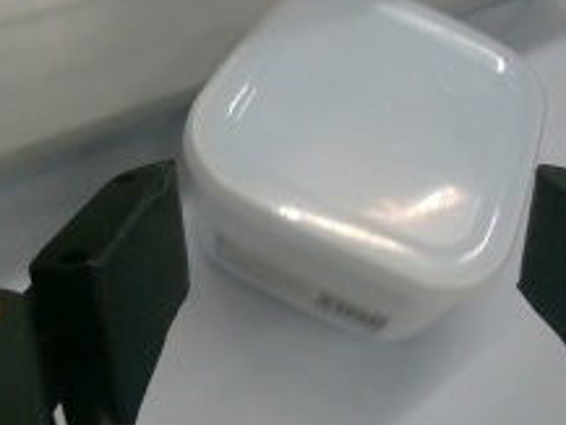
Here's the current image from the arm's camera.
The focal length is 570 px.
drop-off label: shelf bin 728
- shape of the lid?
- square with rounded corners
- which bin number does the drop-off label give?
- The label says bin 728.
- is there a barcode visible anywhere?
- Yes, there's one on a label low on the side facing the camera.
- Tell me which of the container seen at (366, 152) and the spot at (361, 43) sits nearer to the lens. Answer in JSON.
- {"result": "container seen at (366, 152)"}
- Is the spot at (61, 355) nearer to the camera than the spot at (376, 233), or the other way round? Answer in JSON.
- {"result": "spot at (61, 355)"}
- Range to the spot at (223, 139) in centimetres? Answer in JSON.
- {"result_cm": 17.9}
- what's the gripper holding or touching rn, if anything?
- It doesn't look like it's gripping anything yet, but a white plastic container sits between its jaws.
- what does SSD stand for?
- solid-state drive
